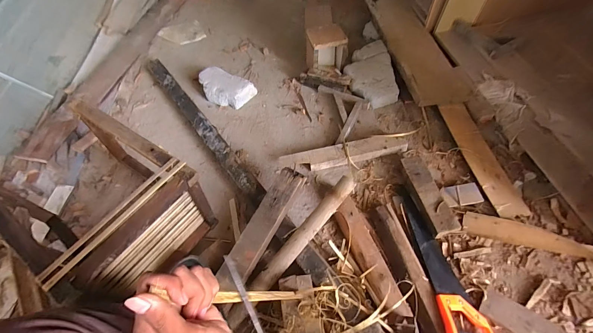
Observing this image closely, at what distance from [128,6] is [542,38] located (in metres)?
1.847

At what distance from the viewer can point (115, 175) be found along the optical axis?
94.7 cm

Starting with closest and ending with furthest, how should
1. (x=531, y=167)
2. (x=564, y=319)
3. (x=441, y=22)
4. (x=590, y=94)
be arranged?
1. (x=564, y=319)
2. (x=531, y=167)
3. (x=590, y=94)
4. (x=441, y=22)

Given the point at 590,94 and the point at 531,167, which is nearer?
the point at 531,167

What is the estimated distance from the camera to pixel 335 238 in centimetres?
78.8

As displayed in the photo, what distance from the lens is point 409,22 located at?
114.3 centimetres

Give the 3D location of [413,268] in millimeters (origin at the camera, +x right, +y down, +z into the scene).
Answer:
(282, 247, 691)

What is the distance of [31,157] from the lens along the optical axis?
96.1cm

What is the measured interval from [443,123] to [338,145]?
0.368m

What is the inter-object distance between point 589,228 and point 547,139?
26.1 cm

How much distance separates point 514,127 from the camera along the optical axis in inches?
35.49

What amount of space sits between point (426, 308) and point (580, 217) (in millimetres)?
489

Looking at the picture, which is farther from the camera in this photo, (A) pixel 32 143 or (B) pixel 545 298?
(A) pixel 32 143

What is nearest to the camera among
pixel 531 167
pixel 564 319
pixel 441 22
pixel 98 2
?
pixel 564 319

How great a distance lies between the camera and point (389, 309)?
628mm

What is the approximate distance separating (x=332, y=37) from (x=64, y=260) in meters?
0.984

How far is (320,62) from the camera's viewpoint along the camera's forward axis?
3.705 ft

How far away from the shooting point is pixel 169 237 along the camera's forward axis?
27.56 inches

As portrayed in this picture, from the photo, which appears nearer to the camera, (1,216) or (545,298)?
(1,216)

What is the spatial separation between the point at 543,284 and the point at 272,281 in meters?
0.662

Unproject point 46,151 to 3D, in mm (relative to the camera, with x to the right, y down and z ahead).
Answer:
(-838, -51, 959)

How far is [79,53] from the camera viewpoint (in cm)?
129.2

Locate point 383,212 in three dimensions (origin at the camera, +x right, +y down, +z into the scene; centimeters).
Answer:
(23.8, 12.4, 77.9)
